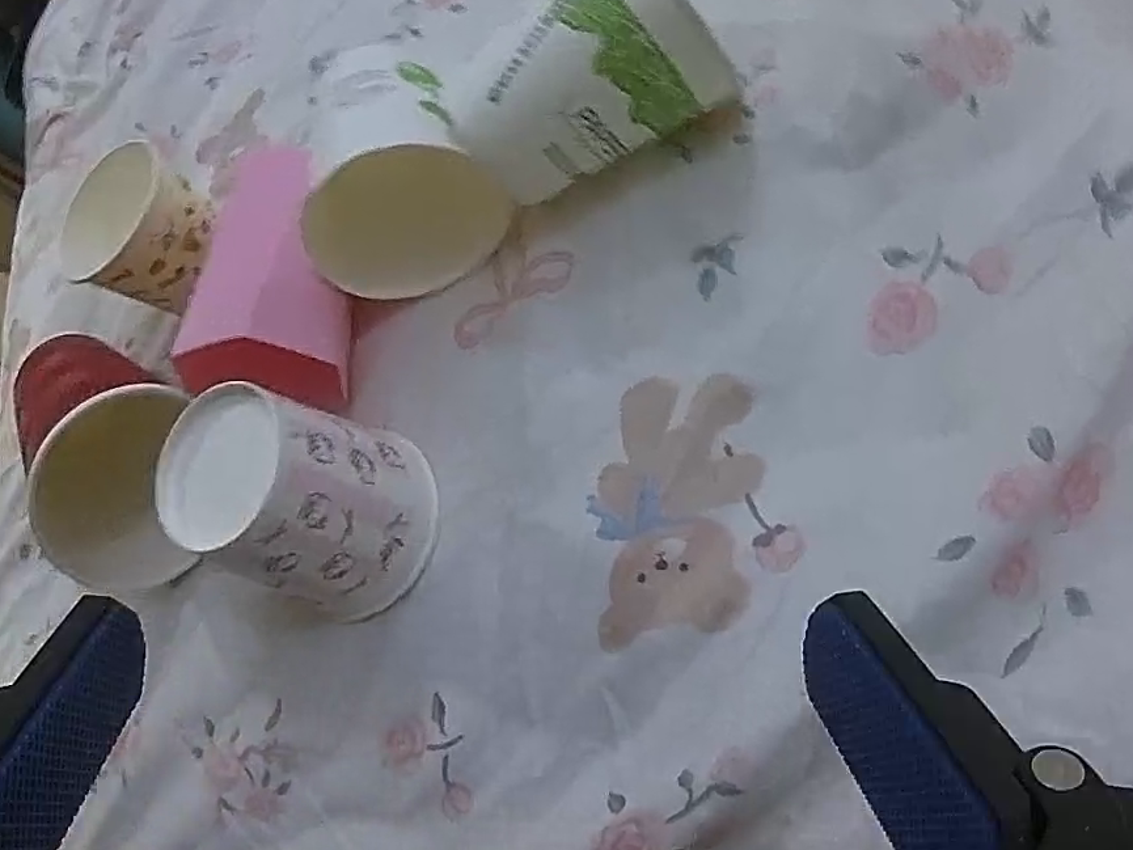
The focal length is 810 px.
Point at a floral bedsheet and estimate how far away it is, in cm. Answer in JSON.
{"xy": [1120, 195], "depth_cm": 16.3}
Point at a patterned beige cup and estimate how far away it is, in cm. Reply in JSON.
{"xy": [138, 231], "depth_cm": 30.4}
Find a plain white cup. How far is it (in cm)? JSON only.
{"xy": [305, 503], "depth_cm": 22.0}
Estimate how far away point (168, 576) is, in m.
0.30
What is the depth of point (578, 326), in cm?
25.5
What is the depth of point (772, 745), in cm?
16.2
